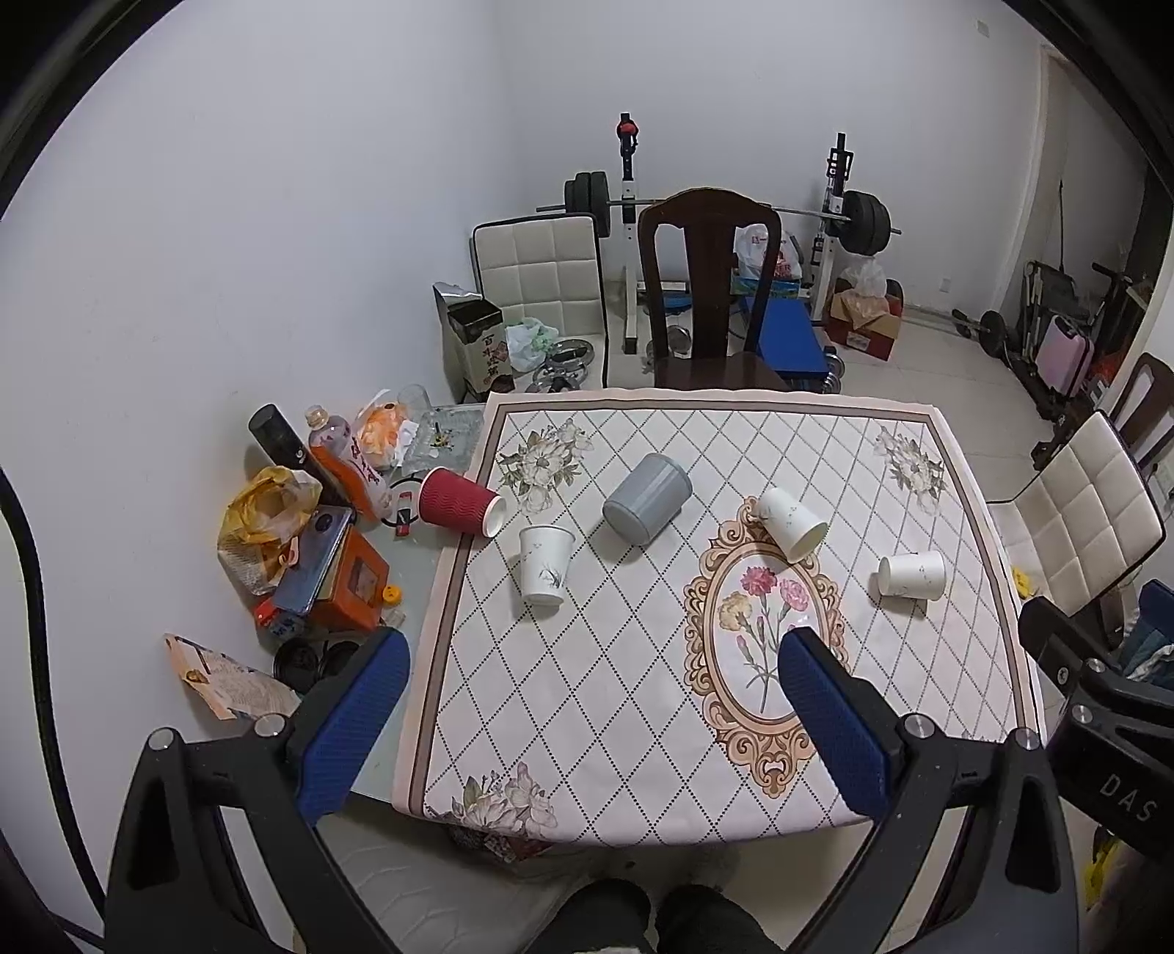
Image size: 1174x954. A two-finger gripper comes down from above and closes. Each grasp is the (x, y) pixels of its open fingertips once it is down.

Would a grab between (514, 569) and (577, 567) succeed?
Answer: Yes

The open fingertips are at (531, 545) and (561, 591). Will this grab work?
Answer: No

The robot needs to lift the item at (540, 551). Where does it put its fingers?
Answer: [[516, 569], [575, 567]]

